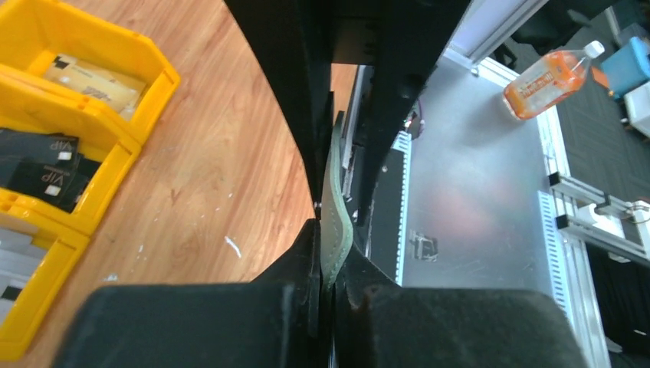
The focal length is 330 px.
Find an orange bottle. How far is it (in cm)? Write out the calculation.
Location: (553, 78)
Opposite edges: (542, 56), (567, 96)
Size in the image = sqrt((567 - 542)^2 + (96 - 56)^2) = 47 px
Actual size: about 10.3 cm
Distance = focal length * actual size / size in the image = 330 * 10.3 / 47 = 72.3 cm
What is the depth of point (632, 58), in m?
3.14
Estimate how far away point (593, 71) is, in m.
3.25
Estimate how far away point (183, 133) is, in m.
0.46
